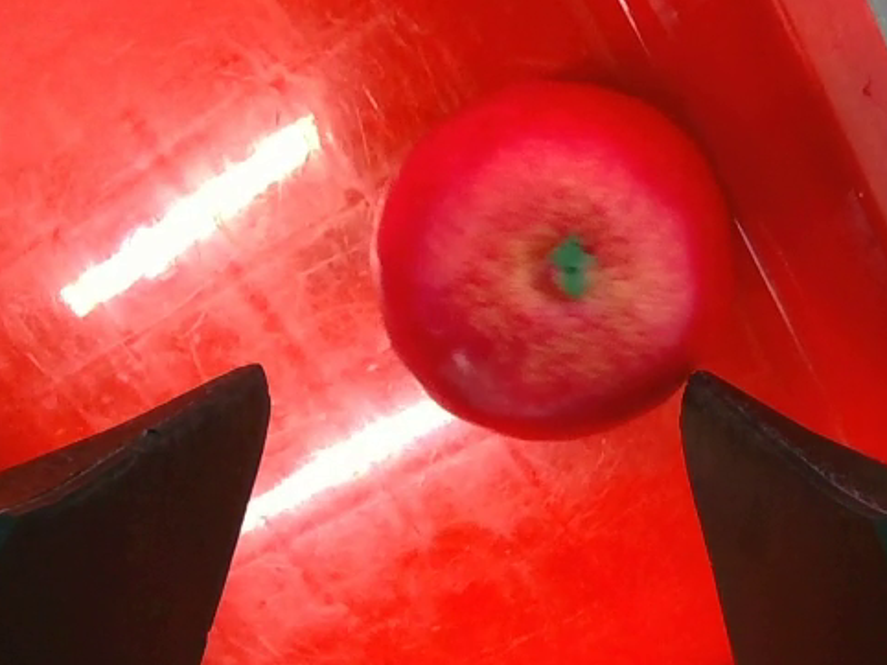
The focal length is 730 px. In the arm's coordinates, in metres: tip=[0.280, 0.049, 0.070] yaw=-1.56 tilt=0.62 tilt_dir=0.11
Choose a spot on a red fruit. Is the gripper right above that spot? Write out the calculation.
Red fruit: pixel (551, 245)
Where the gripper would land: (470, 384)
Error right in the image ≈ 0.016 m
Error up in the image ≈ 0.029 m
Image right, in the arm's axes = (cos(yaw), sin(yaw)) = (cos(-1.56), sin(-1.56)) = (0.011, -1.000)
Image up, in the arm's axes = (-sin(yaw), cos(yaw)) = (1.000, 0.011)
Move = error right · image right + error up · image up = 0.016 · (0.011, -1.000) + 0.029 · (1.000, 0.011) = (0.029, -0.016) m
Goal = tip + move = (0.280, 0.049) + (0.029, -0.016) = (0.309, 0.033) m
Length of the move = √(0.029² + (-0.016)²) = 0.033 m
Lined up (within 0.02 m)? 0.033 ≥ 0.02, so no
